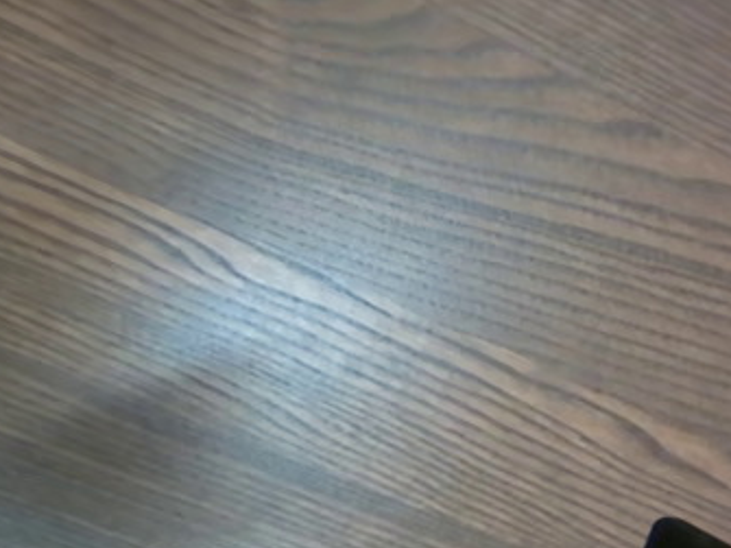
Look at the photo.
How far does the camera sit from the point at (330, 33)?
Estimated at 28.9 centimeters.

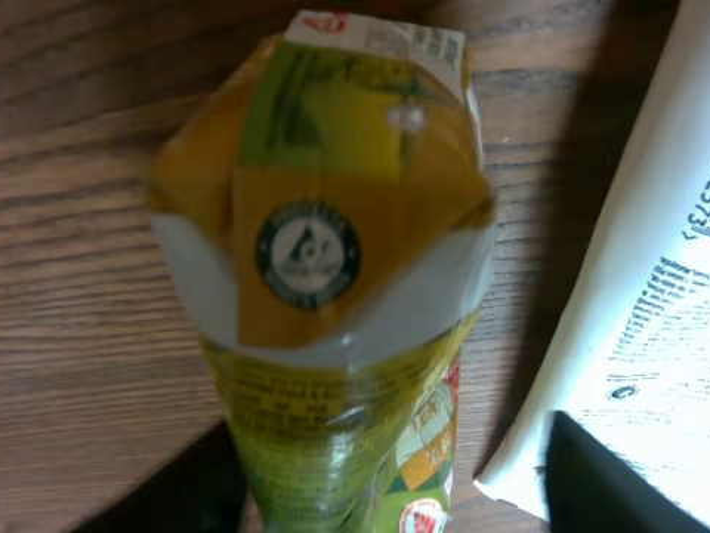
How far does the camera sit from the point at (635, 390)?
Estimated at 9.6 centimeters.

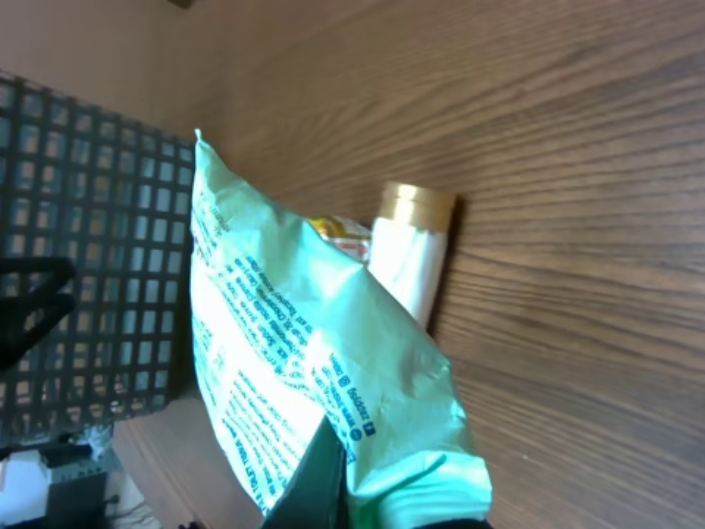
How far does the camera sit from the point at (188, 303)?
Estimated at 60.3 centimeters.

